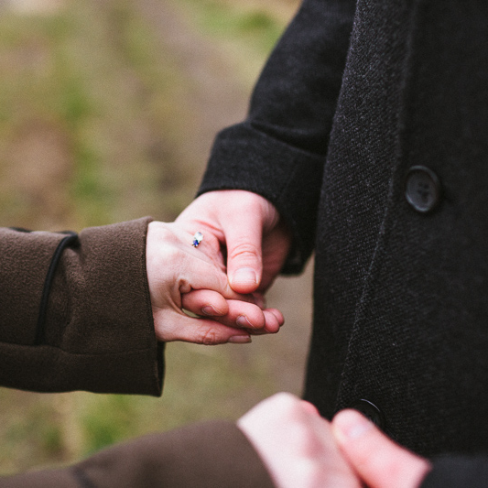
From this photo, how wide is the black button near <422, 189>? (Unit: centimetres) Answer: Approximately 3.0 cm
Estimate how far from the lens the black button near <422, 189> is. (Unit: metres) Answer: Approximately 0.396 m
